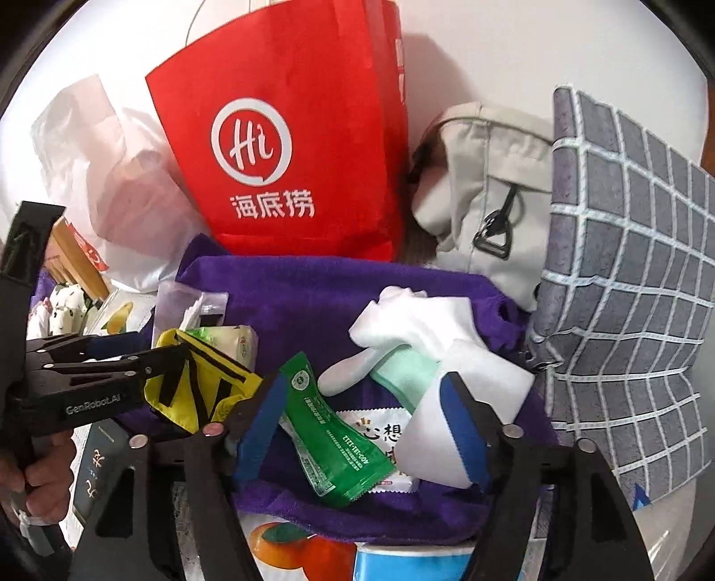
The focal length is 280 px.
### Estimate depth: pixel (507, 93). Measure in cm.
Pixel (507, 93) sits about 20.1cm away.

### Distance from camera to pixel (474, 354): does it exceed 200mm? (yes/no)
No.

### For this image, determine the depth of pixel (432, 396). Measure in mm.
Somewhere near 141mm.

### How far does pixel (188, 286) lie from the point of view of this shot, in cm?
It's roughly 26.8cm from the lens.

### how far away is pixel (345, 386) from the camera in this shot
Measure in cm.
It's about 19.6cm away.

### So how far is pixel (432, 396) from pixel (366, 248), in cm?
Close to 15.7cm.

